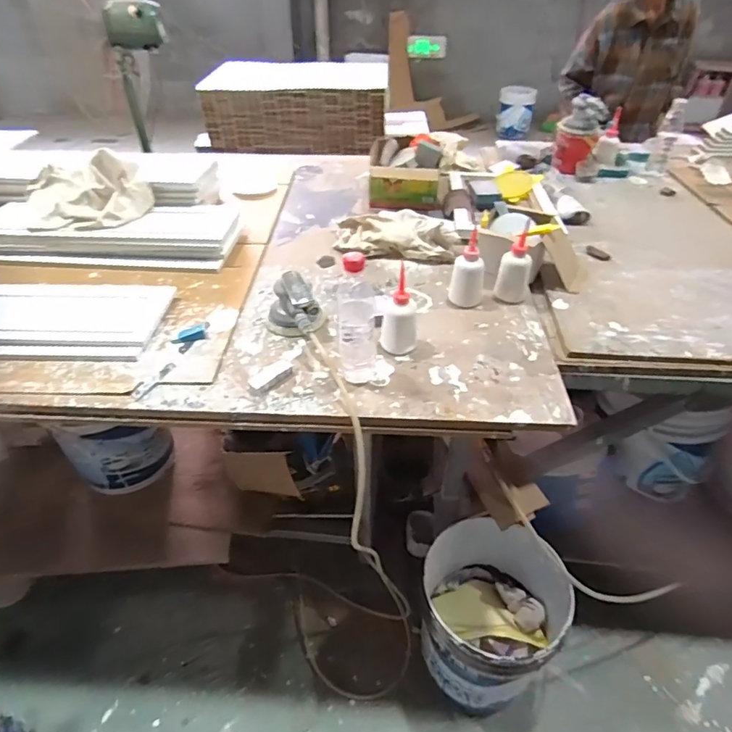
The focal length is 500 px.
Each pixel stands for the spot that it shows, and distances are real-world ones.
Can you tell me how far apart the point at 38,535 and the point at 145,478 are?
0.994 feet

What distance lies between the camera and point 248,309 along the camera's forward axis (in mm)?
990

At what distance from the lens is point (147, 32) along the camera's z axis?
64.41 inches

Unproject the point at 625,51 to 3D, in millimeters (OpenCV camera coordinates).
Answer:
(967, -1179, 1867)

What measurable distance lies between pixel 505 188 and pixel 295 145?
1.312 metres

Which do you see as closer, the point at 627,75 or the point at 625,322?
the point at 625,322

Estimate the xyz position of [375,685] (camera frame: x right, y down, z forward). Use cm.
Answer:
(2.2, 77.0, 120.7)

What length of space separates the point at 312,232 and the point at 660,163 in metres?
1.110

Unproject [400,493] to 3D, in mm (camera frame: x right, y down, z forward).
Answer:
(104, 395, 1542)

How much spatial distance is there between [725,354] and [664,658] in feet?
2.731

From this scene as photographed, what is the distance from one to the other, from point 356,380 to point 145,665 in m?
0.985

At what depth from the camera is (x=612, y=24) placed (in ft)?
5.988

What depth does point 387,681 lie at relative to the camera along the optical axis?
1208 millimetres

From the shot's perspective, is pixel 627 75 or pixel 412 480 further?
pixel 627 75

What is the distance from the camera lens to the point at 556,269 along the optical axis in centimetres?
104.7

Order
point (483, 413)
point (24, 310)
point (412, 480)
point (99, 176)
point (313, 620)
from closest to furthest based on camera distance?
1. point (483, 413)
2. point (24, 310)
3. point (99, 176)
4. point (313, 620)
5. point (412, 480)

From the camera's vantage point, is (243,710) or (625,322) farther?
(243,710)

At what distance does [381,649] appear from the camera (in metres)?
1.249

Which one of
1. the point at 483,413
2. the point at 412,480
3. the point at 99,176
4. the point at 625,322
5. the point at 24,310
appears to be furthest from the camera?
the point at 412,480

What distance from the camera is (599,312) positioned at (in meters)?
0.972

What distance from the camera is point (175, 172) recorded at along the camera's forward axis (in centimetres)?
122.4

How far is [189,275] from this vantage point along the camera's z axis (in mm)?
1075

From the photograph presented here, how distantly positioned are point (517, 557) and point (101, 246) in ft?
4.033
